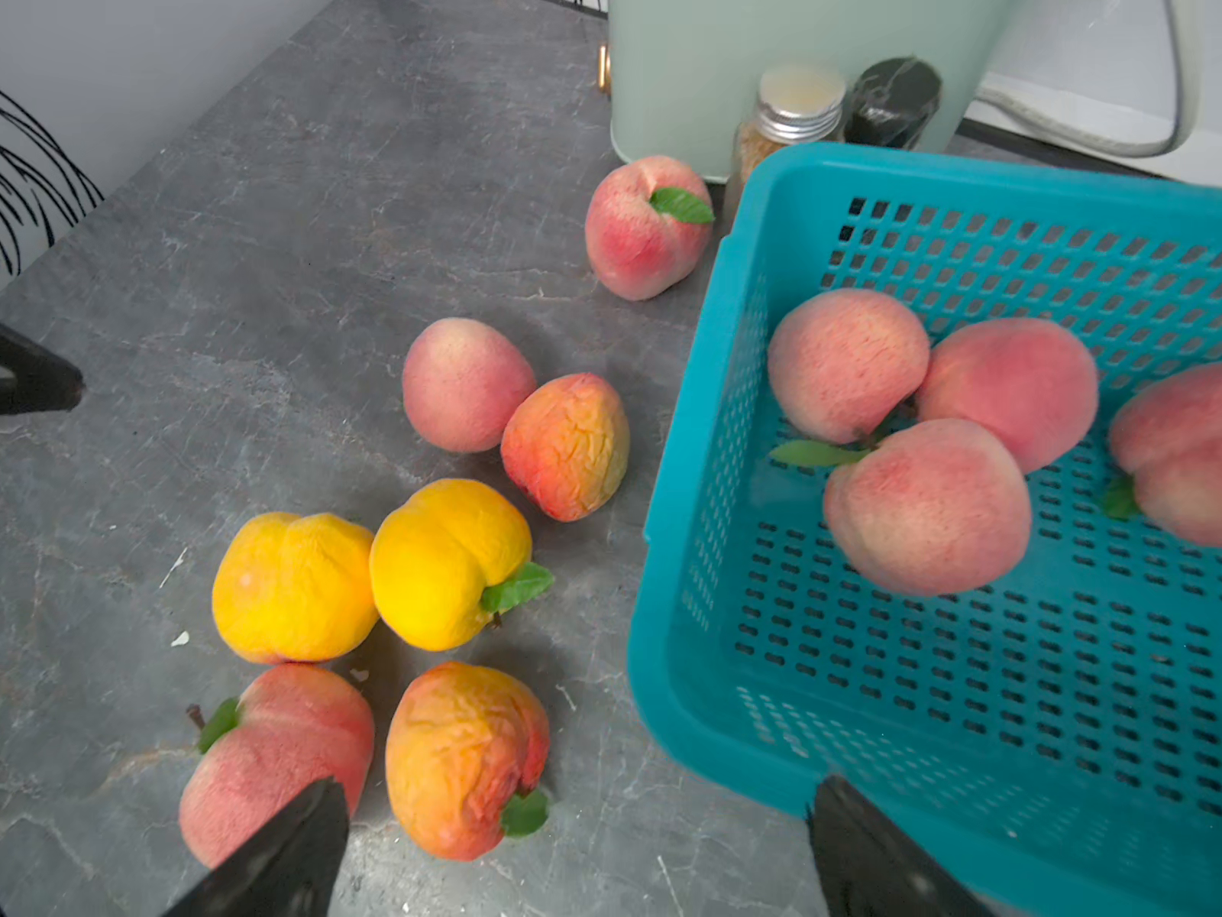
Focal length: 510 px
* **the orange-red peach at (465, 759) width estimate:** 7 cm
* **camera-to-orange-red peach at (465, 759) distance:** 20 cm
